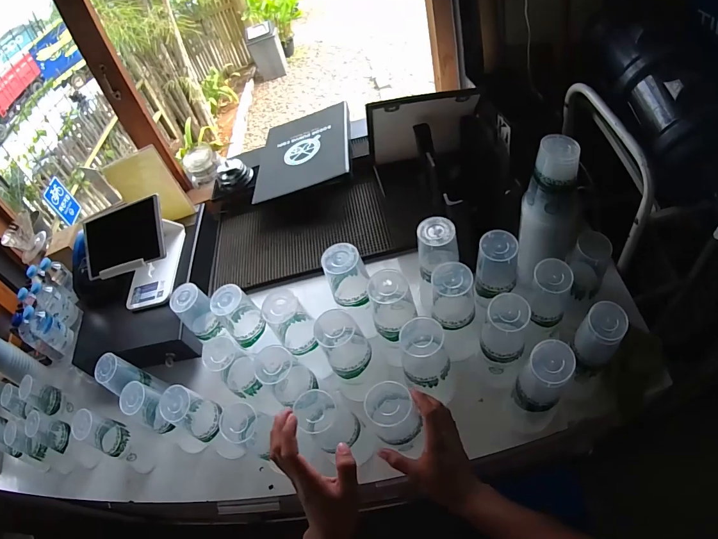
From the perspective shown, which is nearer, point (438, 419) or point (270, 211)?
point (438, 419)

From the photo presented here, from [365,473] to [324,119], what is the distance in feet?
2.796

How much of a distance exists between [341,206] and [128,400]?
0.592 meters

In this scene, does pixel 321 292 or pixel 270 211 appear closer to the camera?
pixel 321 292

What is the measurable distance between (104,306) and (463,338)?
809 millimetres

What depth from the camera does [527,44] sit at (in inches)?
25.70

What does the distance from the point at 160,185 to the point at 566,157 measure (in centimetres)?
79.0

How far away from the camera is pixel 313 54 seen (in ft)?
13.873

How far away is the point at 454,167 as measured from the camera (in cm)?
79.5

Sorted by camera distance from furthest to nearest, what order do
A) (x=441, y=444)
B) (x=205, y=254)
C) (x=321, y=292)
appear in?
(x=205, y=254) > (x=321, y=292) > (x=441, y=444)

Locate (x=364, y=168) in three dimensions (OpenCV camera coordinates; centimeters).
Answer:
(1.1, -23.9, 91.8)

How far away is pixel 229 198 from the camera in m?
0.968

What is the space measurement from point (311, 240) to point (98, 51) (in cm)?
68.7

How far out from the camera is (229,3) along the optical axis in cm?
354.7

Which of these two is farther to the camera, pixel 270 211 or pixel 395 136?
pixel 270 211

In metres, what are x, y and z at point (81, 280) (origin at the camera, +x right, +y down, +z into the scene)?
(-0.668, 0.016, 0.776)

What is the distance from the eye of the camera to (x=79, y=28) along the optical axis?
0.592m

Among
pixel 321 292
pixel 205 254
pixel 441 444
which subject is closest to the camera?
pixel 441 444

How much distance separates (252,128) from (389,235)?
3.010m

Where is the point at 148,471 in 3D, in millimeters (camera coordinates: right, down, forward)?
(-416, 382, 612)

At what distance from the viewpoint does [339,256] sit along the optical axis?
572mm

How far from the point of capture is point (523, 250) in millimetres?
591

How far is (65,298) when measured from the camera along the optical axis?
756 mm
